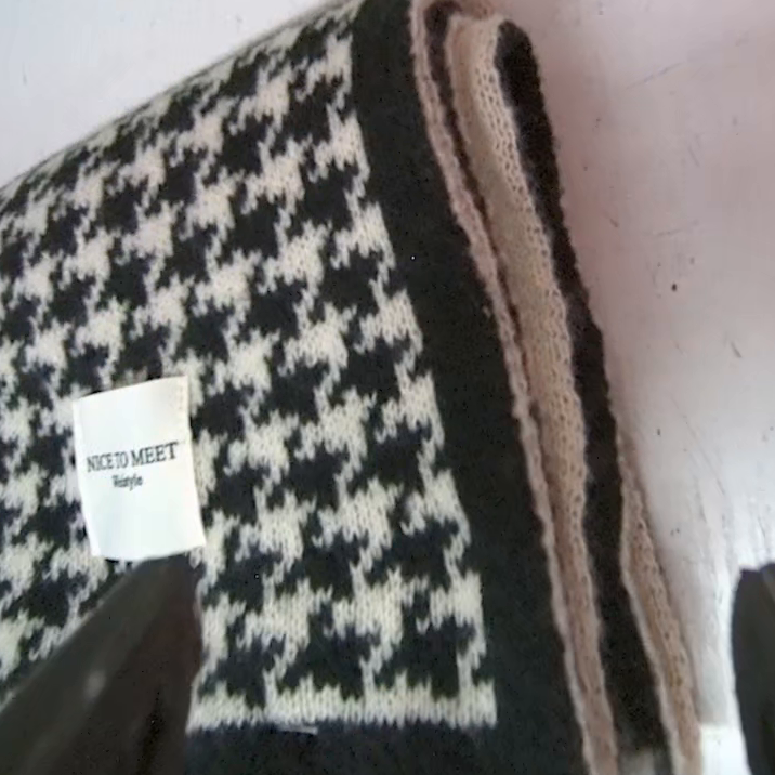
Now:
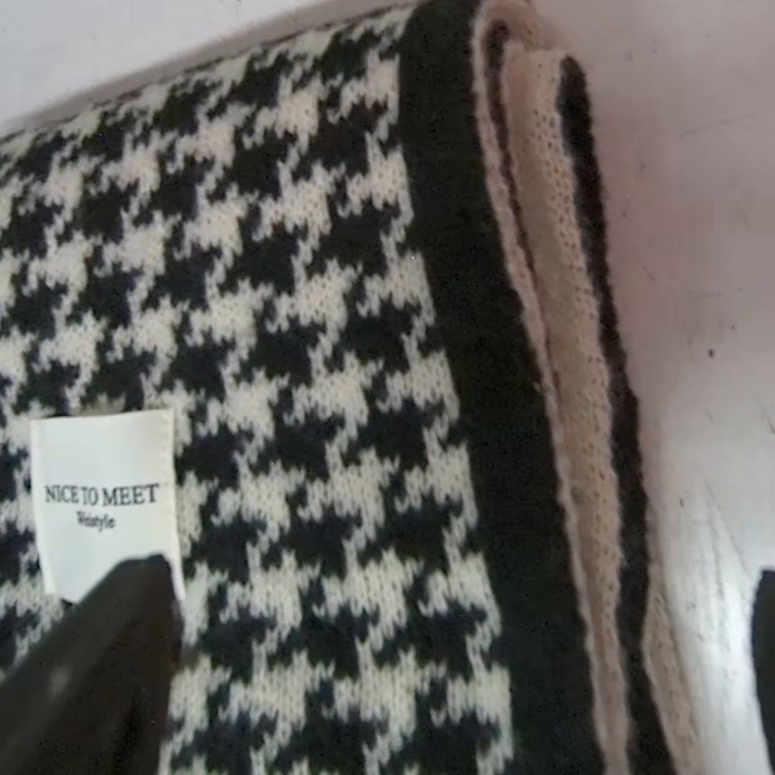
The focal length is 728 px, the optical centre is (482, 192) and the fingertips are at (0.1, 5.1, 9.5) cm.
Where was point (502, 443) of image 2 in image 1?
[461, 367]
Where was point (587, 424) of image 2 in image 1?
[548, 353]
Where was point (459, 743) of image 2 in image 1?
[441, 646]
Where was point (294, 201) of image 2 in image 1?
[273, 175]
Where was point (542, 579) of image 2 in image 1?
[501, 485]
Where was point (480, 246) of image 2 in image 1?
[426, 190]
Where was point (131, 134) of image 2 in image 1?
[141, 139]
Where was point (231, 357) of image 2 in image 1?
[230, 321]
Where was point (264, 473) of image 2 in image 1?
[265, 422]
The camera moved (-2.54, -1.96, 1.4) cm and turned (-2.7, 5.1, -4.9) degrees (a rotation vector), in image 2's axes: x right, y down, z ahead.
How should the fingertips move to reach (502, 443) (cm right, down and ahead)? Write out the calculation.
In image 1: (461, 367)
Lens distortion: small
Without the rotation = (461, 367) rotated by (2.7, -5.1, 4.9) degrees = (383, 327)
Shift in x = 383 − 502 = -119 px
Pixels from centre = 383 − 482 = -99 px
Depth = (focal length × move right − pixels from centre × move ahead) / shift = (728 × (-2.54) − (-99) × 1.4) / (-119) = (-1849.12 − (-138.6)) / (-119) = -1710.52 / (-119) = 14.4 cm
Right of the camera ≈ 0.4 cm
Down from the camera ≈ 4.6 cm
From the fingertips = (right, down, depth) − fingertips = (0.4, 4.6, 14.4) − (0.1, 5.1, 9.5) = (0.3, -0.5, 4.9) cm
If I closed now, would that point be between the fingertips? no
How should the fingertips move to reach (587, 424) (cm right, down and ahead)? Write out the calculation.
In image 1: (548, 353)
Lens distortion: small
Without the rotation = (548, 353) rotated by (2.7, -5.1, 4.9) degrees = (470, 319)
Shift in x = 470 − 587 = -117 px
Pixels from centre = 470 − 482 = -12 px
Depth = (focal length × move right − pixels from centre × move ahead) / shift = (728 × (-2.54) − (-12) × 1.4) / (-117) = (-1849.12 − (-16.8)) / (-117) = -1832.32 / (-117) = 15.7 cm
Right of the camera ≈ 2.3 cm
Down from the camera ≈ 4.6 cm
From the fingertips = (right, down, depth) − fingertips = (2.3, 4.6, 15.7) − (0.1, 5.1, 9.5) = (2.2, -0.5, 6.2) cm
If I closed now, would that point be between the fingertips? no
